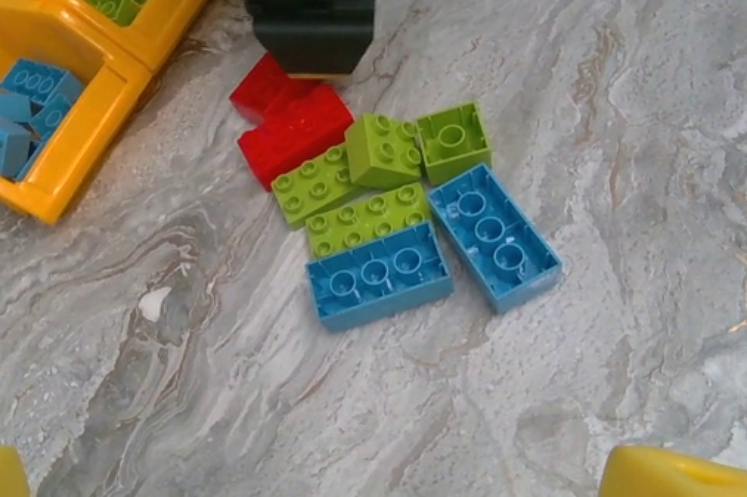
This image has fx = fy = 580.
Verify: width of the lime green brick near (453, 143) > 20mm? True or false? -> true
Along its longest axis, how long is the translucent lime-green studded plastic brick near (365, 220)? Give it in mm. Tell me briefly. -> Around 63mm long.
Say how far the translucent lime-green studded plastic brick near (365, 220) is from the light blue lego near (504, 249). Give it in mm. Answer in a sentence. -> They're about 73mm apart.
